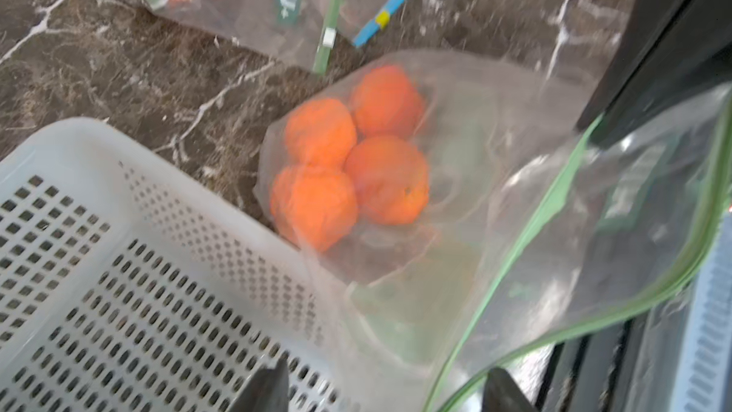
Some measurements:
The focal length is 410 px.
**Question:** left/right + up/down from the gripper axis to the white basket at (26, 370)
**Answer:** Left: 26.6 cm, down: 18.4 cm.

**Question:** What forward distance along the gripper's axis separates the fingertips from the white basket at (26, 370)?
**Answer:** 14.4 cm.

